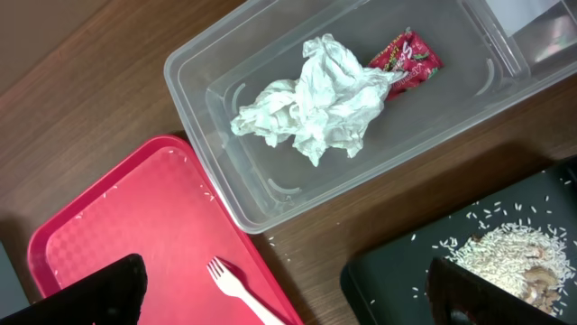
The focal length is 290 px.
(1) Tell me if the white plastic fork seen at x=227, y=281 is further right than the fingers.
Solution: no
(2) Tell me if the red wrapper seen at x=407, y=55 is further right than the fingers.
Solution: yes
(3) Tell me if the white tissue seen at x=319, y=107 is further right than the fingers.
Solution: yes
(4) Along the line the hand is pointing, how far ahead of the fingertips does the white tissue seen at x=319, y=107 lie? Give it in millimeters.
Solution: 228 mm
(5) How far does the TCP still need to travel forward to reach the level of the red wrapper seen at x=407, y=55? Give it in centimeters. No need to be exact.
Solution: 25 cm
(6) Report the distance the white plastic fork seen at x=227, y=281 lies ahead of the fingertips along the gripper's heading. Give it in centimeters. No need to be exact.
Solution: 19 cm
